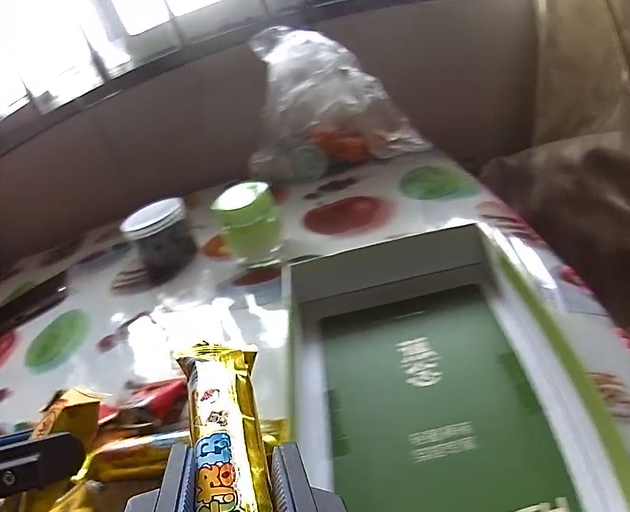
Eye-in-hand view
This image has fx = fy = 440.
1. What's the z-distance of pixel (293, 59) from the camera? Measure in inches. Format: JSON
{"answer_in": 19.6}
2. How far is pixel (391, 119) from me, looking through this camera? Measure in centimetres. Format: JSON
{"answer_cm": 51.6}
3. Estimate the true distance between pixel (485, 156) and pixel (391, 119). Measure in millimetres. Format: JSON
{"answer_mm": 267}
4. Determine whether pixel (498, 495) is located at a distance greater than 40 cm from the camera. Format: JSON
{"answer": false}
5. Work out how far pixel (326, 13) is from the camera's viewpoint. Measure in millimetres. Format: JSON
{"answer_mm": 607}
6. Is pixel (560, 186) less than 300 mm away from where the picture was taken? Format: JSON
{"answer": false}
